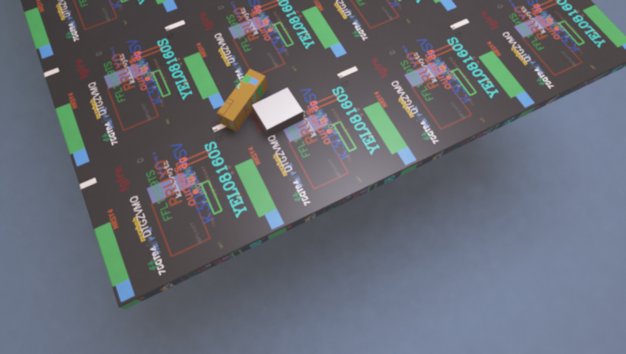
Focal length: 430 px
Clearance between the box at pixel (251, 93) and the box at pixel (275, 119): 0.007 m
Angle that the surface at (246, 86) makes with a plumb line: 90°
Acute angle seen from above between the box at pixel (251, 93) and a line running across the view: 60°
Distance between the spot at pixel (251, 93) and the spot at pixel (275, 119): 0.067 m
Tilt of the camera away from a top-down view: 22°
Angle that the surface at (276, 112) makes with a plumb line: 90°
